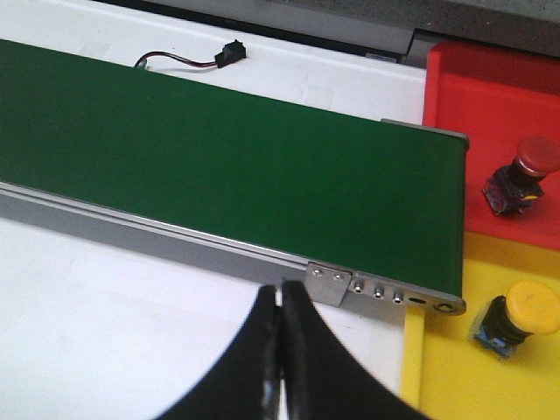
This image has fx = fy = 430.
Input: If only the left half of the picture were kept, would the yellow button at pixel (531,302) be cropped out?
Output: yes
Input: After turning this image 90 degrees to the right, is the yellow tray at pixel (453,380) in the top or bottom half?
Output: bottom
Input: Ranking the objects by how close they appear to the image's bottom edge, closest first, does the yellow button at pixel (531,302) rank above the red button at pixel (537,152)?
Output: yes
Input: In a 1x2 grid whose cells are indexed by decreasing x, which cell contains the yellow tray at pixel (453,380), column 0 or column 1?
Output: column 0
